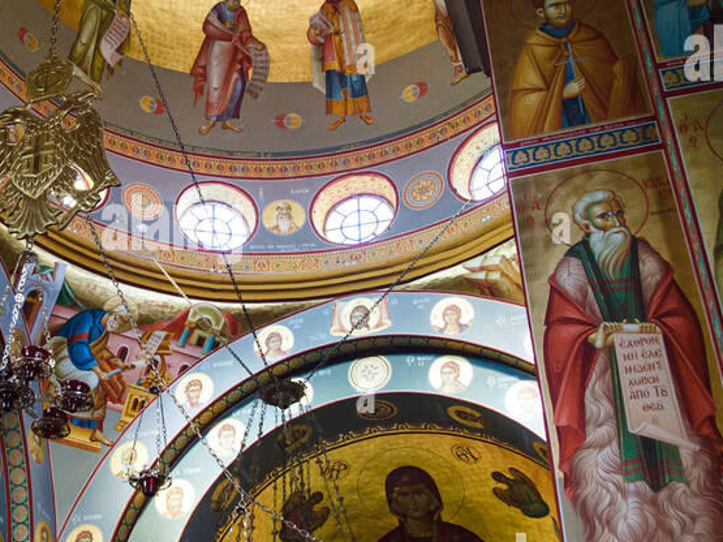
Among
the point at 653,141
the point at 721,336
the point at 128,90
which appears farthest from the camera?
the point at 128,90

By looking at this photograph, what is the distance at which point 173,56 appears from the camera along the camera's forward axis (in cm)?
1510

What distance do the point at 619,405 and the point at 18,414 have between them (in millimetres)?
10170

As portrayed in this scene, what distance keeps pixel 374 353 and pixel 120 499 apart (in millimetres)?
3839

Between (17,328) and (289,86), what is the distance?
5.21 meters

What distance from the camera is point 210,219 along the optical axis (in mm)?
15214

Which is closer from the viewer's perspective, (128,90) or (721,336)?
(721,336)

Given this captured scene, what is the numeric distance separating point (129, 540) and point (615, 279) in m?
10.2

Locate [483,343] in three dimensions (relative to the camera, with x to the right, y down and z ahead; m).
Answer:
(1.47, 0.90, 13.95)

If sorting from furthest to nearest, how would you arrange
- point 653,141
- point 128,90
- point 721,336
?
point 128,90 > point 653,141 > point 721,336

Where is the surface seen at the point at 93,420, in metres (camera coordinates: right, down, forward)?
(-3.53, 1.98, 14.05)

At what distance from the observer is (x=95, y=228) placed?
14.1 m

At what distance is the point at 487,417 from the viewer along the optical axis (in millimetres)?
14401

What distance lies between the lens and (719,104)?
5.13 metres

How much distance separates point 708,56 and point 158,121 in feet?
35.3

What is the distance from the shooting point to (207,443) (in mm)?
14326

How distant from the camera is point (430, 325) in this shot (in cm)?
1422

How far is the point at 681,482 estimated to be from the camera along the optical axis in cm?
456

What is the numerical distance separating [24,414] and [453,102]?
700 cm

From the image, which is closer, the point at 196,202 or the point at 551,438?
the point at 551,438

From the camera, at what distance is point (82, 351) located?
1390 centimetres

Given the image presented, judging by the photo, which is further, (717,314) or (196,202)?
(196,202)

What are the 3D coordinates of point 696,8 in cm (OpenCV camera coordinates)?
(151, -121, 541)
